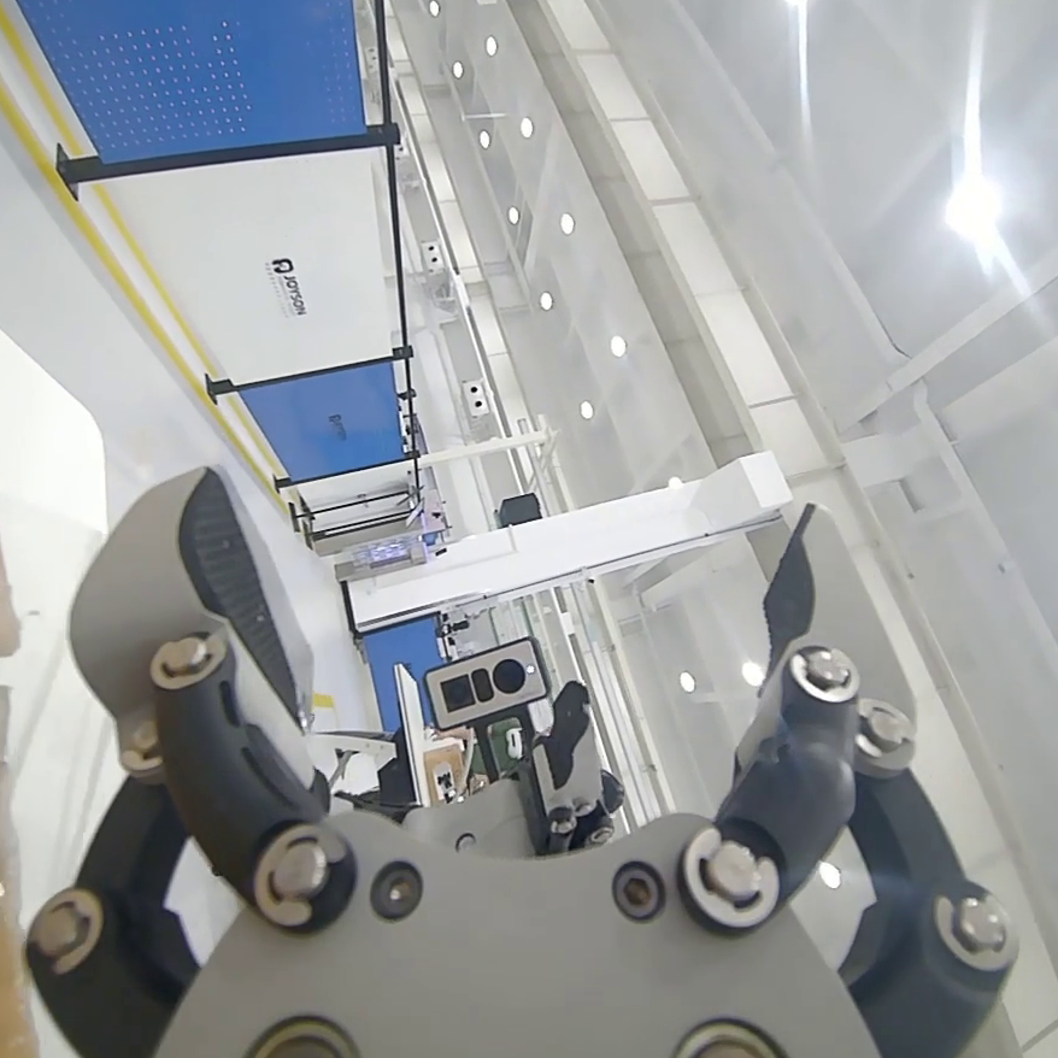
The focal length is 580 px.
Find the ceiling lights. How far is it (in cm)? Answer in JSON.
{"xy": [973, 204], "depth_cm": 580.4}
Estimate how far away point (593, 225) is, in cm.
890.6
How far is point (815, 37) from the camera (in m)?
6.81
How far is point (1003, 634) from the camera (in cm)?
610.0
